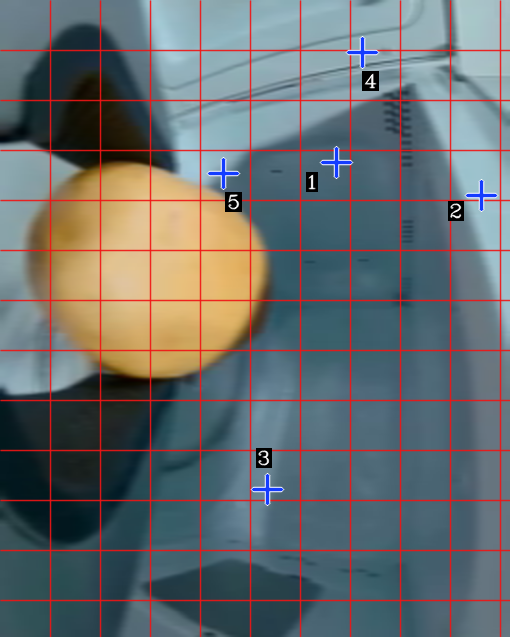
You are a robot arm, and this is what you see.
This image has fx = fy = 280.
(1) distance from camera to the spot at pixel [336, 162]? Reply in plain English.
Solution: Around 187 mm.
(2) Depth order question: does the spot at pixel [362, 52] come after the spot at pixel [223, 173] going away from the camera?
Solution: no
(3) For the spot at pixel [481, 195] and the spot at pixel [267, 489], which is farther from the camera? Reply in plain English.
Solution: Farther: the spot at pixel [267, 489]
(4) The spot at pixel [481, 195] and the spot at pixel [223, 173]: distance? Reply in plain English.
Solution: Looks like 216 mm.
